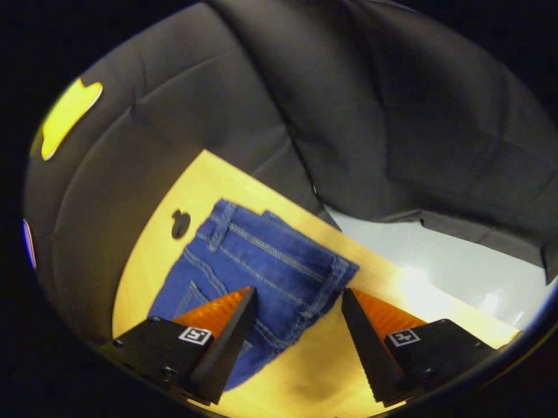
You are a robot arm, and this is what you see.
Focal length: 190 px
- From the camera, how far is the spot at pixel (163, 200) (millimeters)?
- About 335 mm
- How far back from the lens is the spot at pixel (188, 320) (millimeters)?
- About 74 mm
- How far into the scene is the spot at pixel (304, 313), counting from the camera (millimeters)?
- About 129 mm
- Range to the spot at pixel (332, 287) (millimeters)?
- About 135 mm
